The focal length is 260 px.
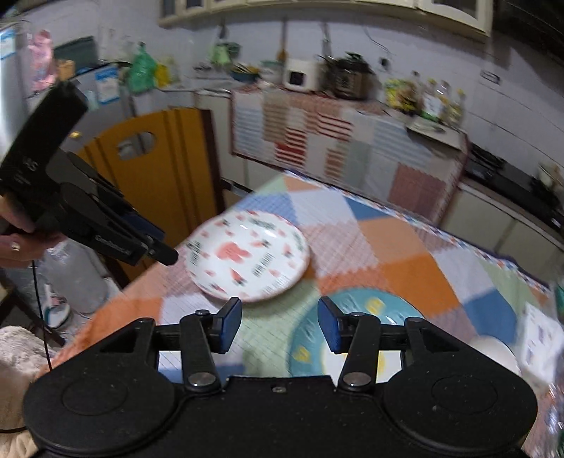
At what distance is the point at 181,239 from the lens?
0.694m

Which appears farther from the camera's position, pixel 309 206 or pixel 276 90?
pixel 276 90

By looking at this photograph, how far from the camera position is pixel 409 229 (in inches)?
20.45

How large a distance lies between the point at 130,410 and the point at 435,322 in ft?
1.423

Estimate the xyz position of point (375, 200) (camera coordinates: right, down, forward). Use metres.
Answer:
(0.519, -0.237, 1.344)

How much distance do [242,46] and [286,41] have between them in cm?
39.8

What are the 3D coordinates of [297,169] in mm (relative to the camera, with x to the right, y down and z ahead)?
(108, -445, 1521)

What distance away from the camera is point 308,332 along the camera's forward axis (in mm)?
324

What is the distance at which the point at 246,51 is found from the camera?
5.256 ft

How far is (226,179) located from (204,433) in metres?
1.993

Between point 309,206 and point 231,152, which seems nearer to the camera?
point 309,206

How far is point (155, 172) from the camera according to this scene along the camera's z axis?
567 mm

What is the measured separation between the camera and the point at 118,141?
470 millimetres

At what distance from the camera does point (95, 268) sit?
3.963 ft

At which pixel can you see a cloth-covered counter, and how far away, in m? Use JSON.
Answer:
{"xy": [353, 141], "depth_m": 1.216}

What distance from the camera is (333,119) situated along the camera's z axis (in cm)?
120.3

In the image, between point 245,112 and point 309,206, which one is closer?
point 309,206

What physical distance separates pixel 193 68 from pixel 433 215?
2.288m
